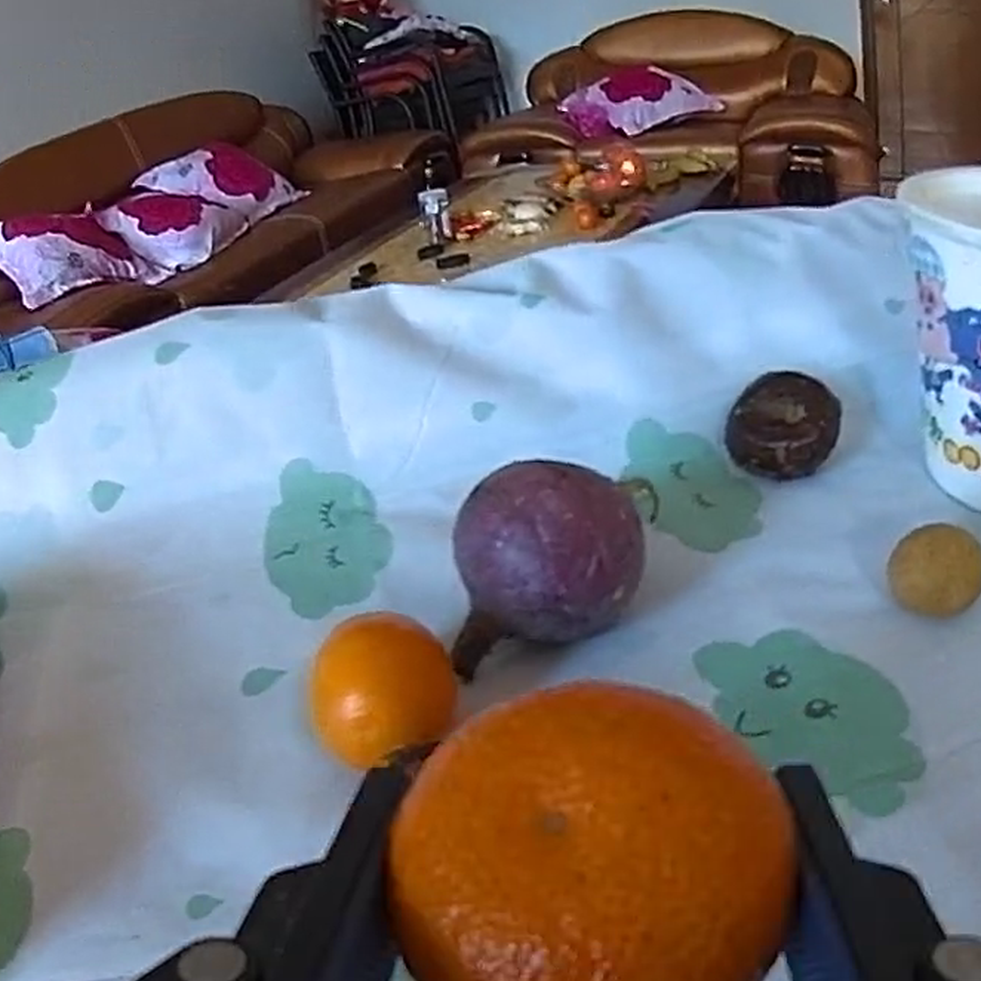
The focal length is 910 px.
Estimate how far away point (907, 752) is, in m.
0.199
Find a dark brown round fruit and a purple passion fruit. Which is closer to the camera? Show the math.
Dark brown round fruit: at (783, 427), depth ≈ 29.3 cm
Purple passion fruit: at (550, 553), depth ≈ 21.6 cm
Comparison: 21.6 < 29.3
Closer to the camera: purple passion fruit
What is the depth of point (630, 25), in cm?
337.5
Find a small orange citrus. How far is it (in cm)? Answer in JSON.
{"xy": [383, 689], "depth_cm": 19.7}
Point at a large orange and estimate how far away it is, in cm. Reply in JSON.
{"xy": [590, 875], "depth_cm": 8.7}
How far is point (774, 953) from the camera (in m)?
0.093
